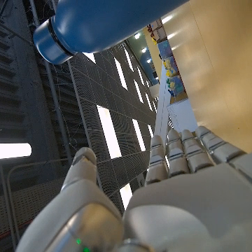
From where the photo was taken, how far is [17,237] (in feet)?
5.73

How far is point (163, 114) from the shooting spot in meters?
6.09

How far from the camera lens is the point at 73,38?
17.5 cm

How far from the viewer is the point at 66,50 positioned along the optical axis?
0.19 metres

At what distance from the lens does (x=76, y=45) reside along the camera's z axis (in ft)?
0.59

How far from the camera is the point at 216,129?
0.59 meters

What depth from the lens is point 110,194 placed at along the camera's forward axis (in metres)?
3.18

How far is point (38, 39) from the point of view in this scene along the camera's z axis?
0.608 ft
